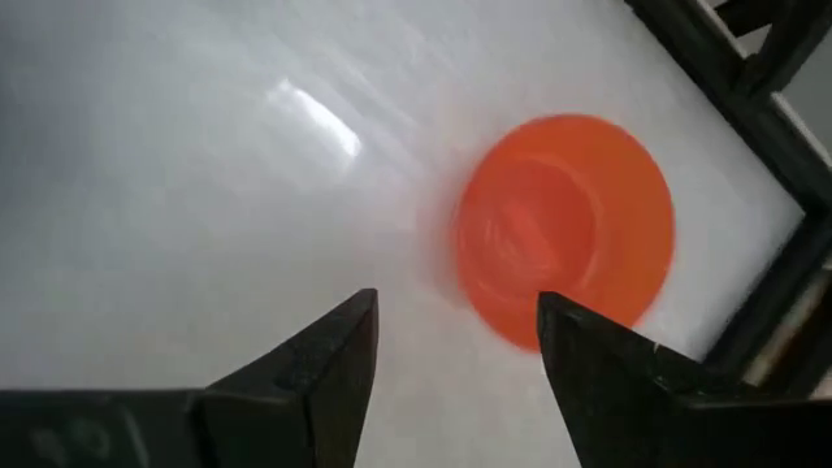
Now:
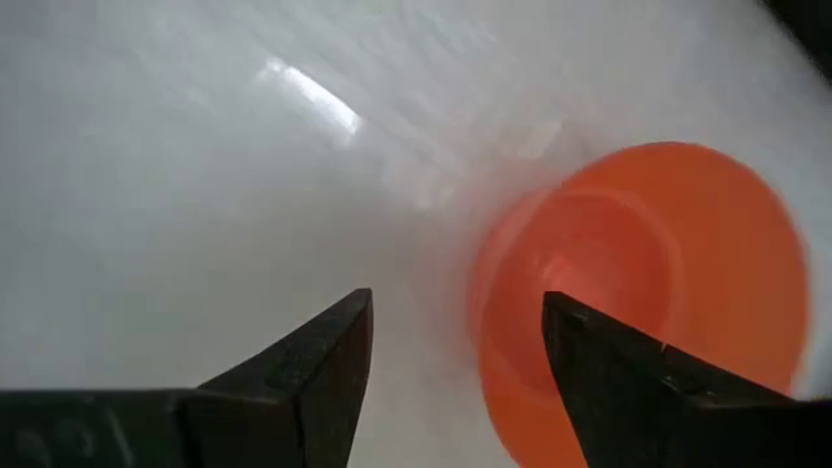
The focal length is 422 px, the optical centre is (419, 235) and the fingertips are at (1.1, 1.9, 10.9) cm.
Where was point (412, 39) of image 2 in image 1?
[399, 56]
